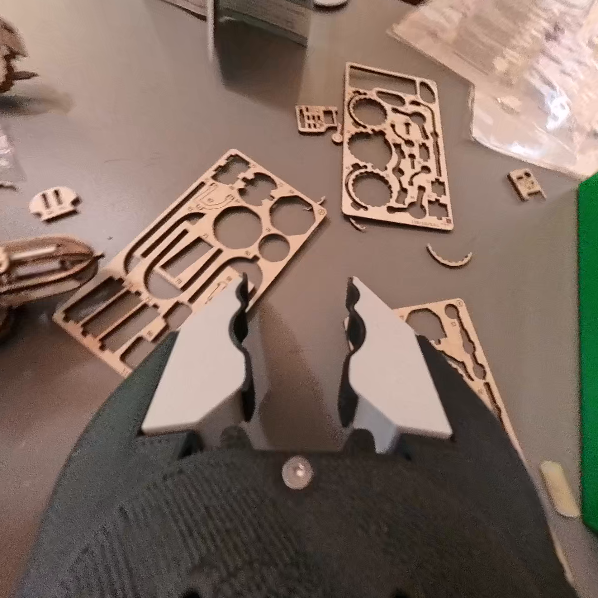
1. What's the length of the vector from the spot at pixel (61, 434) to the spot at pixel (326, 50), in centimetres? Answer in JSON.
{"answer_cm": 36.7}
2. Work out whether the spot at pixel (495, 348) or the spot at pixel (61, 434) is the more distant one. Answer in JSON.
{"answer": "spot at pixel (495, 348)"}
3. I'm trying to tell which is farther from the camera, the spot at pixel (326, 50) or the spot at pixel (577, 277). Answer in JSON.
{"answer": "spot at pixel (326, 50)"}
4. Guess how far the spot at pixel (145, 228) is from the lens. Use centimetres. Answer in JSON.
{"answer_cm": 17.4}
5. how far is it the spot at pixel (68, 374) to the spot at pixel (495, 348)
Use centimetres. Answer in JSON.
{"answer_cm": 27.0}
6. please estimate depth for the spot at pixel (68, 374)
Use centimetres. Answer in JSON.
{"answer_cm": 14.3}
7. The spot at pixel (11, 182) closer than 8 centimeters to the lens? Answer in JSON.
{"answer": false}
